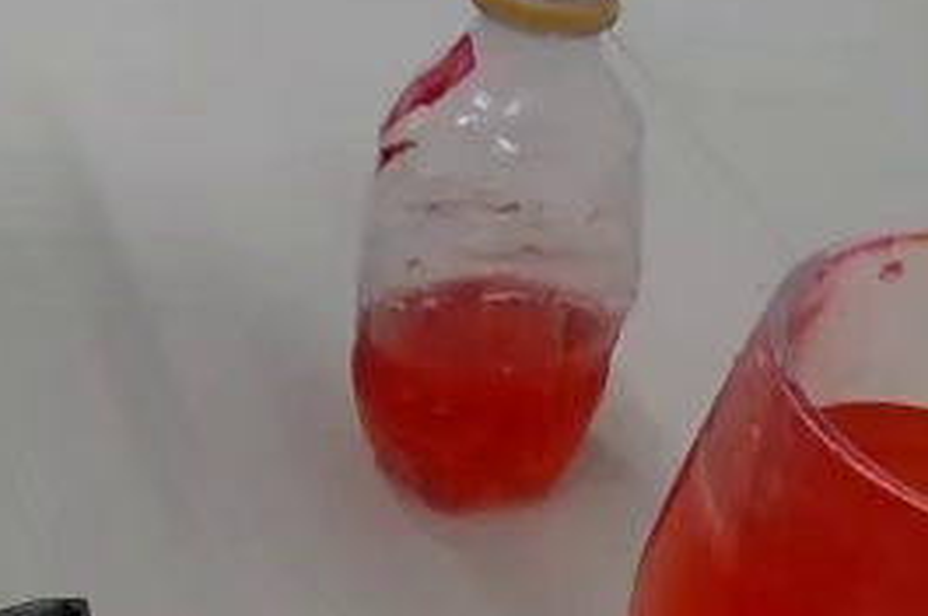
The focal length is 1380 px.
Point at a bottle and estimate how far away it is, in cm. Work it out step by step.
Position in the image: (506, 208)
Edges: (376, 184), (639, 223)
Size in pixels = sqrt((639 - 376)**2 + (223 - 184)**2) = 266 px
Physical size ~ 6.2 cm
Depth = focal length * physical size / size in pixels = 1380 * 6.2 / 266 = 32.2 cm
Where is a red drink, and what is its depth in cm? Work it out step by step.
Position in the image: (481, 376)
Edges: (358, 393), (600, 393)
Size in pixels = 600 - 358 = 242 px
Physical size ~ 6.1 cm
Depth = focal length * physical size / size in pixels = 1380 * 6.1 / 242 = 34.8 cm
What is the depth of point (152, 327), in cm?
40.6
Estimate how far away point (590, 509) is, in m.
0.372
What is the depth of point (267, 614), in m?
0.339
